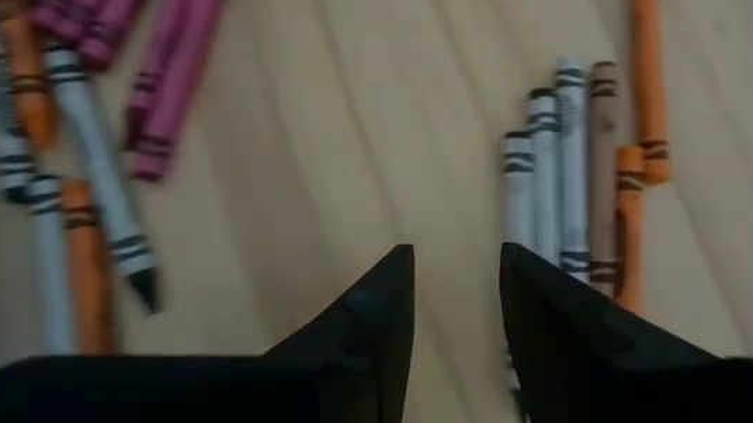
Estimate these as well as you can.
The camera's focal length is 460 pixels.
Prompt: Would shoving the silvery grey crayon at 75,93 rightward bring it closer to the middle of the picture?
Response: yes

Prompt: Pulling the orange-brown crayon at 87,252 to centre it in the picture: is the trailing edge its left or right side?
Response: left

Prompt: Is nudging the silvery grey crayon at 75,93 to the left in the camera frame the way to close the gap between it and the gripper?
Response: no

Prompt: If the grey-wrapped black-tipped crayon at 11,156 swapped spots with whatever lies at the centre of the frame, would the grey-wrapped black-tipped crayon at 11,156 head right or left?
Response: right

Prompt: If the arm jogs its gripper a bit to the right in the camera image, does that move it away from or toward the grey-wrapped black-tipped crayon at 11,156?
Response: away from

